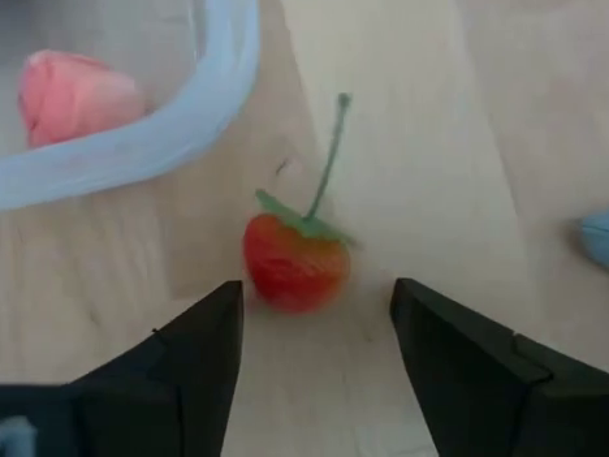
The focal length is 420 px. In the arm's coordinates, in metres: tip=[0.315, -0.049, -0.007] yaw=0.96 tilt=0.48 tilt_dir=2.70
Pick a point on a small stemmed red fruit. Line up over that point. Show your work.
Small stemmed red fruit: at (296, 259)
Spot straight below the gripper: (318, 296)
Gap right in the image: about -0.005 m
Gap up in the image: about 0.009 m
Image right, in the arm's axes = (cos(yaw), sin(yaw)) = (cos(0.96), sin(0.96)) = (0.574, 0.819)
Image up, in the arm's axes = (-sin(yaw), cos(yaw)) = (-0.819, 0.574)
Move = gap right * image right + gap up * image up = -0.005 * (0.574, 0.819) + 0.009 * (-0.819, 0.574) = (-0.010, 0.001) m
Target = tip + move = (0.315, -0.049) + (-0.010, 0.001) = (0.305, -0.048) m
Distance to move = sqrt((-0.010)^2 + 0.001^2) = 0.010 m
Lined up before moving (within 0.02 m)? 0.010 < 0.02, so yes
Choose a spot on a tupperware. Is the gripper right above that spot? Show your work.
Tupperware: at (230, 80)
Spot straight below the gripper: (318, 296)
Gap right in the image: about -0.023 m
Gap up in the image: about 0.057 m
Image right, in the arm's axes = (cos(yaw), sin(yaw)) = (cos(0.96), sin(0.96)) = (0.574, 0.819)
Image up, in the arm's axes = (-sin(yaw), cos(yaw)) = (-0.819, 0.574)
Move = gap right * image right + gap up * image up = -0.023 * (0.574, 0.819) + 0.057 * (-0.819, 0.574) = (-0.060, 0.014) m
Target = tip + move = (0.315, -0.049) + (-0.060, 0.014) = (0.255, -0.035) m
Distance to move = sqrt((-0.060)^2 + 0.014^2) = 0.062 m
Lined up (within 0.02 m)? 0.062 >= 0.02, so no
